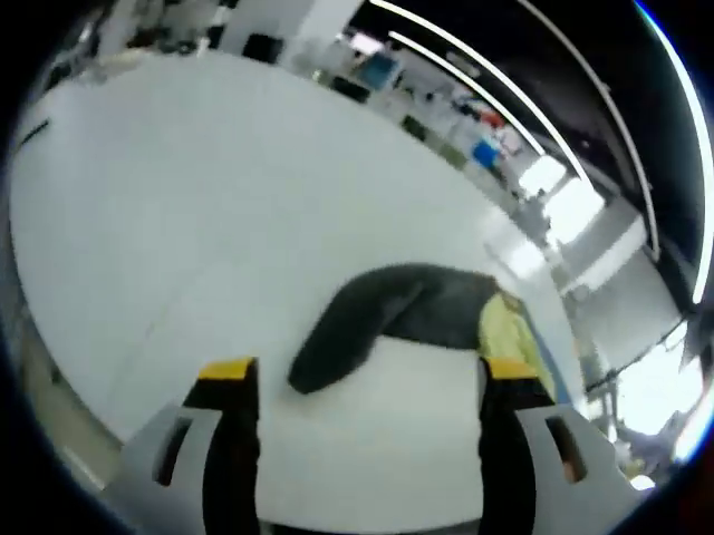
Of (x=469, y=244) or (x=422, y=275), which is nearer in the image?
(x=422, y=275)

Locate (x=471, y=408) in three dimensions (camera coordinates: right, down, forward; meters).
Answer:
(0.129, 0.181, 0.231)

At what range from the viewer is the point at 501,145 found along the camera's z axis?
13.682 feet

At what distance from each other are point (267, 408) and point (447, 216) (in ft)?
1.729

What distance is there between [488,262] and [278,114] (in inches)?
23.43

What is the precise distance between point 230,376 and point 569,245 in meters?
5.230

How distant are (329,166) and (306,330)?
0.971 feet

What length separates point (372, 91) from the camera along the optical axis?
5.961 feet

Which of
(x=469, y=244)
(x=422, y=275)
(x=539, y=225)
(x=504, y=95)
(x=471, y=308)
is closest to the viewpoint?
(x=422, y=275)

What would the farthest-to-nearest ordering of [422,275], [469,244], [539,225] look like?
[539,225] → [469,244] → [422,275]

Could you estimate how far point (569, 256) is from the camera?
328.9 centimetres

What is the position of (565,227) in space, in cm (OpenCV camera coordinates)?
(412.2, -69.7, 362.1)

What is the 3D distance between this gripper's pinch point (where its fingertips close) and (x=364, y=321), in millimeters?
68

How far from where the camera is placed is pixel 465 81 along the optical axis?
4310 mm

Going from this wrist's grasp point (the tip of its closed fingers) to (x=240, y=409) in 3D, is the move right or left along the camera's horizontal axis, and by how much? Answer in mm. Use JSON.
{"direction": "left", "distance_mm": 42}

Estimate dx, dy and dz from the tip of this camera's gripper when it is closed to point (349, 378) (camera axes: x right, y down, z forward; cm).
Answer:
(-1.2, 5.0, 6.2)

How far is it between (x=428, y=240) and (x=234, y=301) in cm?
33.2

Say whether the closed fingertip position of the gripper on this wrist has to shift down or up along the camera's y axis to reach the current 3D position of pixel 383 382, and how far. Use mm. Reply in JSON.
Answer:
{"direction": "down", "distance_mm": 62}

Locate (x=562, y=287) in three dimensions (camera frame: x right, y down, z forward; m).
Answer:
(3.246, 0.422, 2.923)

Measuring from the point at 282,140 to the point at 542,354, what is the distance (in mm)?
729

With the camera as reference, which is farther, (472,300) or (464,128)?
(464,128)

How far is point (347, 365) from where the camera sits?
0.159 metres

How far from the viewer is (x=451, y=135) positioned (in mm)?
2099

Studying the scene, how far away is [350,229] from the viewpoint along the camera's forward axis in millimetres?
310

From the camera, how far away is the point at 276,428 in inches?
5.07

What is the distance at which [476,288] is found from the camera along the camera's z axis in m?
0.402

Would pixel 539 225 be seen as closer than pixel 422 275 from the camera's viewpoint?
No
